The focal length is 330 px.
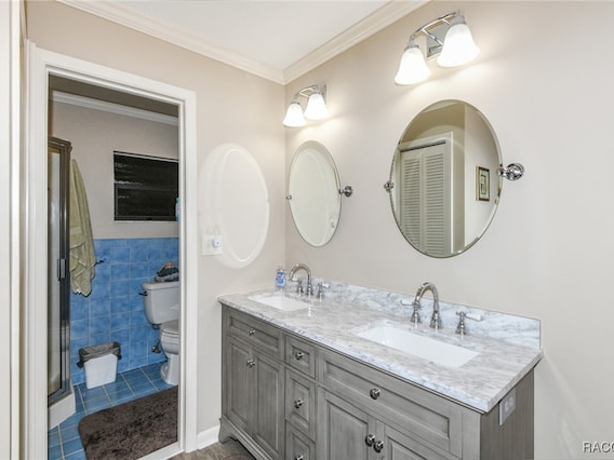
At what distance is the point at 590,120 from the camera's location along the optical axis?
1.13 metres

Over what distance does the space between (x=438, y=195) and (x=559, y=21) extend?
0.78 meters

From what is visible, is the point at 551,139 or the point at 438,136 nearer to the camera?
the point at 551,139

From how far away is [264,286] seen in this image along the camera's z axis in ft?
7.90

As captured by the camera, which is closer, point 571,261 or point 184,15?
point 571,261

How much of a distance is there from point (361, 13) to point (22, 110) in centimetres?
170

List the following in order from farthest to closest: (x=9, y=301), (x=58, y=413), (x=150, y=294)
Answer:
(x=150, y=294)
(x=58, y=413)
(x=9, y=301)

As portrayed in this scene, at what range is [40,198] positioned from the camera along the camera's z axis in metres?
1.63

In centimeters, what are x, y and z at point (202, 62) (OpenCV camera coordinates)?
(-65, -106, 212)

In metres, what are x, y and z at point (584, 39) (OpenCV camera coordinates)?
(0.98, -0.67, 1.15)

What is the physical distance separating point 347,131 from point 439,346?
131 cm

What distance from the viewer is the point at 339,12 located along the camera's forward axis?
1.78m

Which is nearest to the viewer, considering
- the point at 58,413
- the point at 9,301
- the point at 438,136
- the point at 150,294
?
the point at 9,301

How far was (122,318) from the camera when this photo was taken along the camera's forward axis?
10.2ft

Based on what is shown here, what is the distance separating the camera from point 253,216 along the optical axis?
2354mm

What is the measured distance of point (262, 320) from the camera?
1.78m

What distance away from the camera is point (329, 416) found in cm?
138

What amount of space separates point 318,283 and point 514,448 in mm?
1311

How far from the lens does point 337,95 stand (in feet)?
6.91

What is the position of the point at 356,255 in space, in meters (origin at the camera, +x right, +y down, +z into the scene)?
(0.30, 0.15, 1.99)

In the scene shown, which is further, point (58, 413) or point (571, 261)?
point (58, 413)

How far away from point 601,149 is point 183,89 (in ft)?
6.77

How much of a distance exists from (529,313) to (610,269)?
312mm
